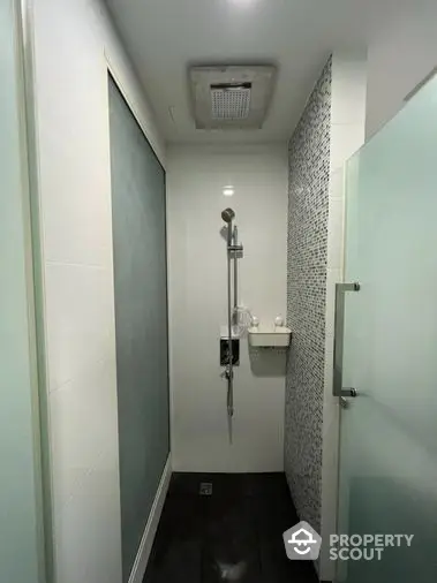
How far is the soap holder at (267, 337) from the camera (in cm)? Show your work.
Edges: (247, 337), (291, 337)
Actual size: about 30.0 cm
Size in pixels = 291 - 247 = 44 px
Focal length: about 280 px
Depth = focal length * actual size / size in pixels = 280 * 30.0 / 44 = 190.9 cm
